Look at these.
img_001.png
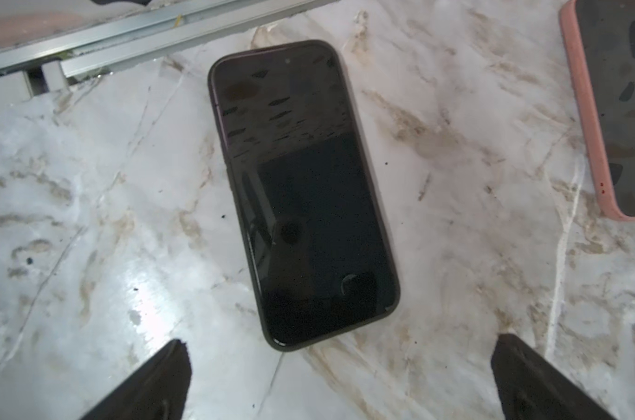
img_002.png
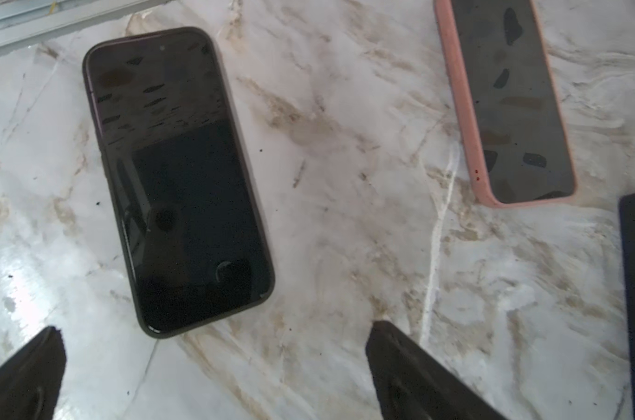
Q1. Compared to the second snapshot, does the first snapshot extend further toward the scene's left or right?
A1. left

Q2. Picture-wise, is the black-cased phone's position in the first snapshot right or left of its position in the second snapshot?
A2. right

